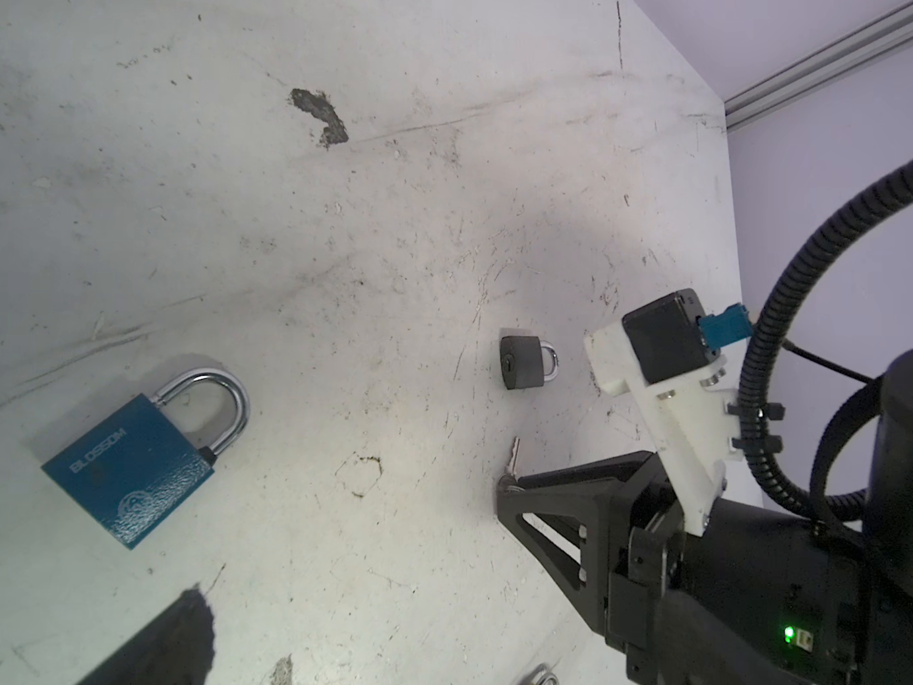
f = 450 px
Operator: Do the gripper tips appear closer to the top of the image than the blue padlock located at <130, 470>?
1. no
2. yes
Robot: 1
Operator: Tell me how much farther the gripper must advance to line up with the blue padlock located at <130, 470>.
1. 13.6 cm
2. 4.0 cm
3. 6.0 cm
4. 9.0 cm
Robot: 3
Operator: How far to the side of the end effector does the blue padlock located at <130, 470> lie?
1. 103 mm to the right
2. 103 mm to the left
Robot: 2
